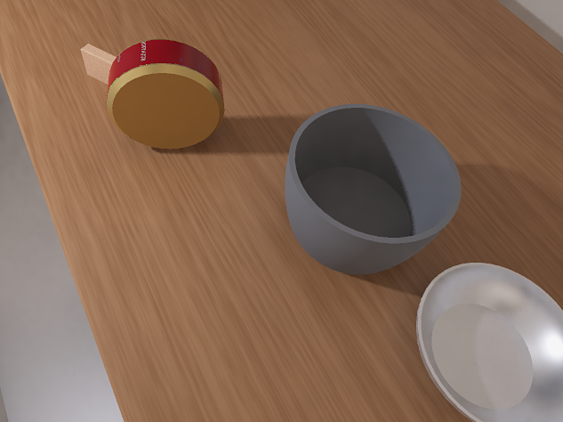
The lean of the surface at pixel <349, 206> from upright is 90 deg.
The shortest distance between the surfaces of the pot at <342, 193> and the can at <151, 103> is 6cm.
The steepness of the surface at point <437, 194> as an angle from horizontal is 84 deg.
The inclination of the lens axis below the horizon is 55 deg.
